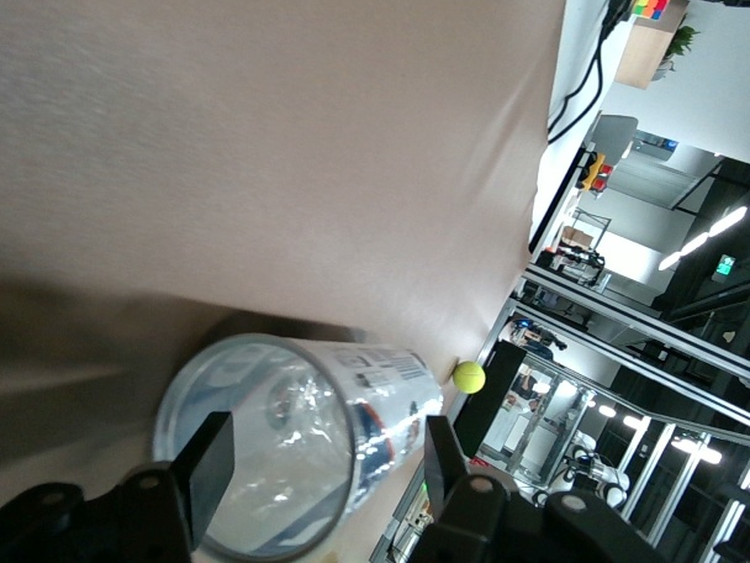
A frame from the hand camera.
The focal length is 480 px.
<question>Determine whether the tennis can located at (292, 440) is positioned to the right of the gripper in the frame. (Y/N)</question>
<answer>N</answer>
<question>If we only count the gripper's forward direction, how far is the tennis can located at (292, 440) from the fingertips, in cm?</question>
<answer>About 2.9cm.</answer>
